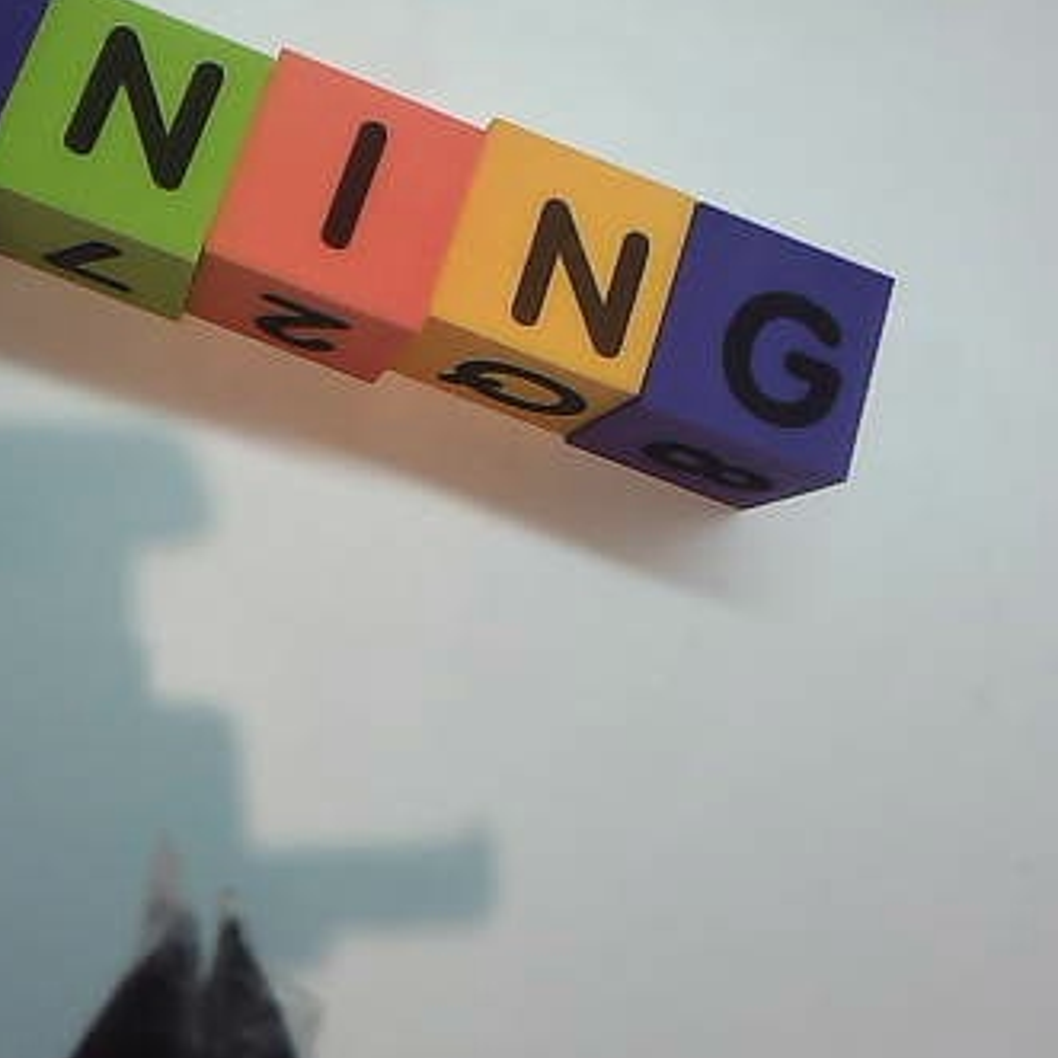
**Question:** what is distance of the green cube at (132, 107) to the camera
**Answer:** 11 inches

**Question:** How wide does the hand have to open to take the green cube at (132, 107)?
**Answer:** 2 inches

